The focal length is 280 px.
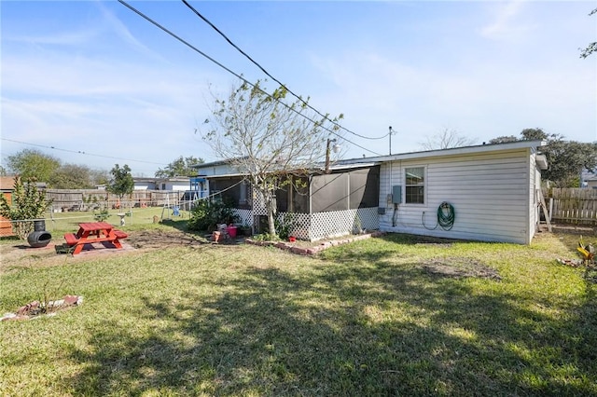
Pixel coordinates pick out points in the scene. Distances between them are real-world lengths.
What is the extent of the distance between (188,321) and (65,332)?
50.3 inches

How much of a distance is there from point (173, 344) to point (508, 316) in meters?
3.81

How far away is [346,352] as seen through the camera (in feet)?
8.73

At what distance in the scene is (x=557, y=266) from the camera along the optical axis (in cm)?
533

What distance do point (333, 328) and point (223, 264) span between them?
11.3 ft

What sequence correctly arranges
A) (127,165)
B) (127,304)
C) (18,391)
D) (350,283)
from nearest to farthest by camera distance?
1. (18,391)
2. (127,304)
3. (350,283)
4. (127,165)

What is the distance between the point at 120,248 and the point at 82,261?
1.32m

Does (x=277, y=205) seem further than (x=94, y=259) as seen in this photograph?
Yes

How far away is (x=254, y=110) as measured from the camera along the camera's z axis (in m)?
7.93

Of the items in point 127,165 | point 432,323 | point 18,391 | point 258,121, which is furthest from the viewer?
point 127,165

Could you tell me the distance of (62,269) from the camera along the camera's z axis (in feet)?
18.0

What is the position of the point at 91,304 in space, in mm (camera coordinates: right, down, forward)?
(-2855, 1463, 3852)

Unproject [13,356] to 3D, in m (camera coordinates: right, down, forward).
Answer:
(-2.70, 1.50, 2.64)

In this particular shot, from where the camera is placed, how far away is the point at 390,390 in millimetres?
2158

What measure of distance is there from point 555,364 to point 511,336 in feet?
1.49

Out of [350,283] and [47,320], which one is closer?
[47,320]

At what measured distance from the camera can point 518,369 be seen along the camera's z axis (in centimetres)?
235

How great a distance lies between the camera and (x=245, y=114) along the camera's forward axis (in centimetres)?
795

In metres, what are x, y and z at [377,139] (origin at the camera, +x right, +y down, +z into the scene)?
(4.52, -3.39, 15.98)

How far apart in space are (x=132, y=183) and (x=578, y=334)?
2468cm

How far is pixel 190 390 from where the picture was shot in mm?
2172

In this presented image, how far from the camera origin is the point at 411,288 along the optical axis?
4359 mm

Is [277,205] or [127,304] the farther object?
[277,205]
